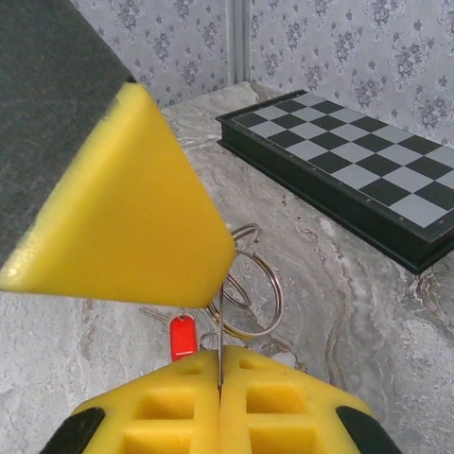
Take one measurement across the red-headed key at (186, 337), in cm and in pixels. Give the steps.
Real size ≈ 2.3 cm
Endpoints: (170, 338), (196, 337)
Size in the image = √((196 − 170)² + (338 − 337)²) = 26 px
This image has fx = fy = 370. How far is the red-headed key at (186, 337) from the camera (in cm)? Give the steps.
Depth = focal length × real size ÷ size in the image = 370 × 2.3 ÷ 26 = 32.7 cm
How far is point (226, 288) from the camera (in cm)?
35.9
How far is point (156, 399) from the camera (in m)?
0.072
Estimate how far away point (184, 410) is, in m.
0.072
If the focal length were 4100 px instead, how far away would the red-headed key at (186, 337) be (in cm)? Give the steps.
Depth = focal length × real size ÷ size in the image = 4100 × 2.3 ÷ 26 = 362.7 cm
